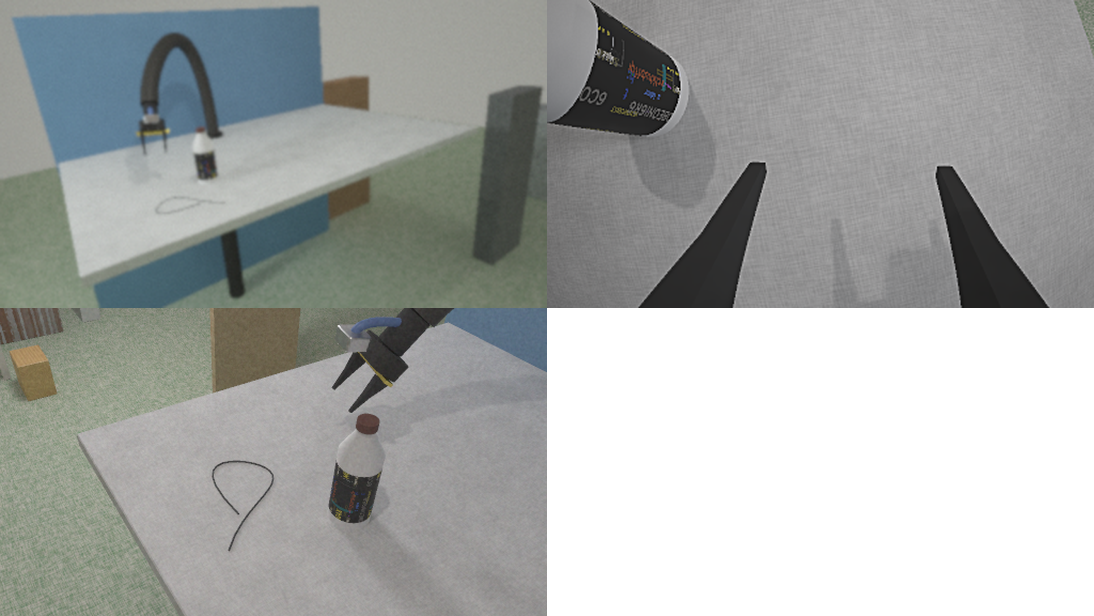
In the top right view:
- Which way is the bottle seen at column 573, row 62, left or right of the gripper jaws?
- left
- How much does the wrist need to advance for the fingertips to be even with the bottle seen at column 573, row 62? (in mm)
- about 6 millimeters
